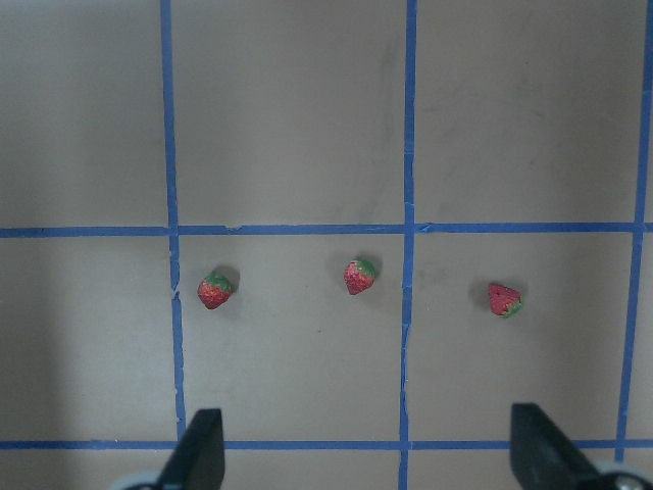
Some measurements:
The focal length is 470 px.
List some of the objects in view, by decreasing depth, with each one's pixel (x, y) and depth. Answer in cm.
red strawberry: [213, 290]; 46.8 cm
red strawberry: [359, 276]; 46.7 cm
red strawberry: [505, 302]; 46.5 cm

